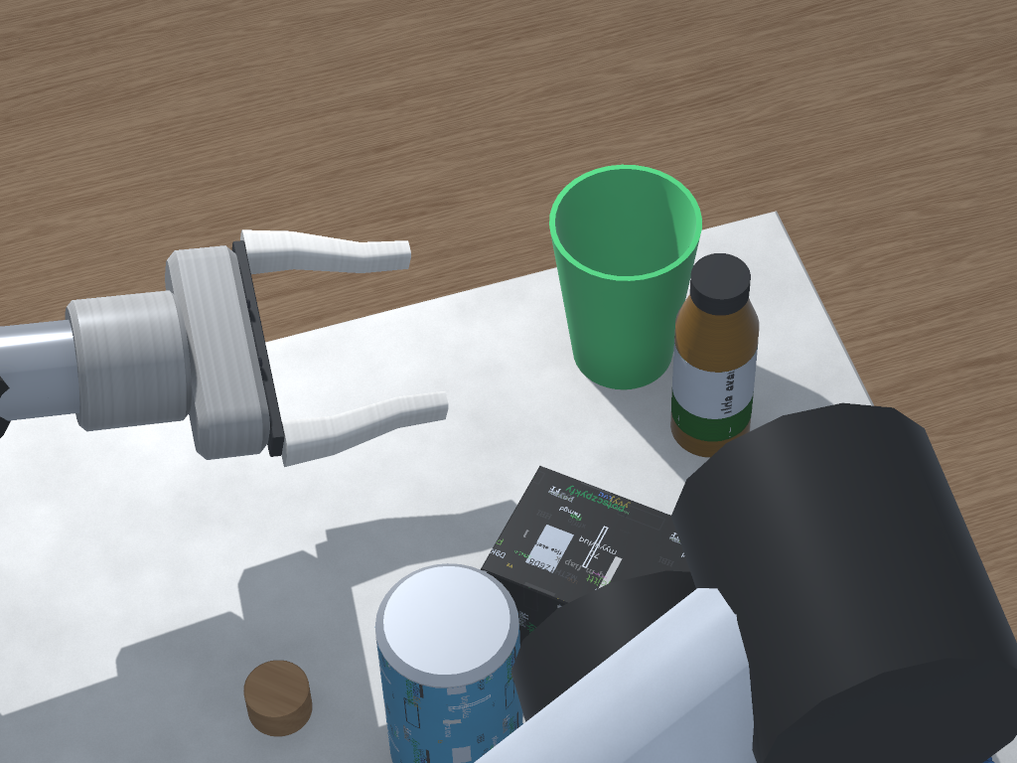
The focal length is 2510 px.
Query: Please work out how wide the cup is. Give it in metres. Answer in JSON.
Result: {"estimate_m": 0.07}
Query: Not the length, the width: how wide is the cylinder at (278, 697)? Give it in metres. Answer in JSON.
Result: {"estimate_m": 0.03}
Query: Need the cup's length. Give it in metres. Answer in JSON.
Result: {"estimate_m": 0.12}
Query: What is the depth value of the can at (448, 665)? Give it in metres. Answer in JSON.
Result: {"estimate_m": 1.13}
Query: Guess how far the cup is from the lens. Give it in metres. Answer in JSON.
Result: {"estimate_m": 1.36}
